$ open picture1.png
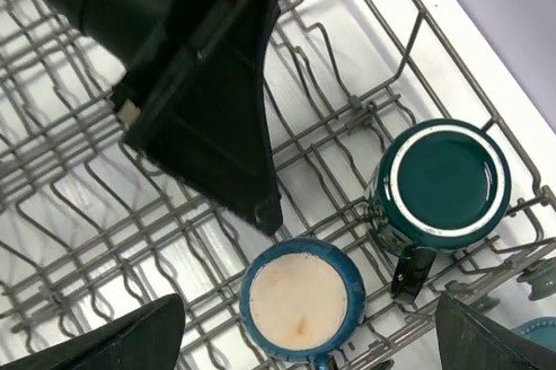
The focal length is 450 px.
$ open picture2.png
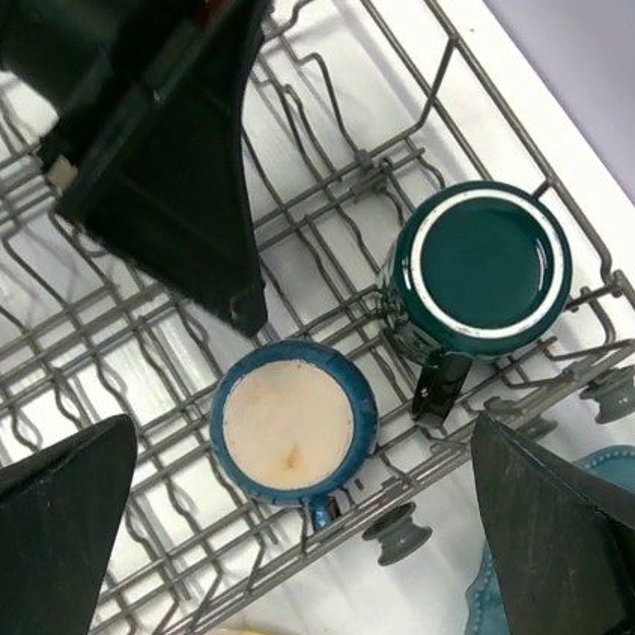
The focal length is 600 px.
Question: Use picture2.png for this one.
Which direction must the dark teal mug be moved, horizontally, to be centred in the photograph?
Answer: left

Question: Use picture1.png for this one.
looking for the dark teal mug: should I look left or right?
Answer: right

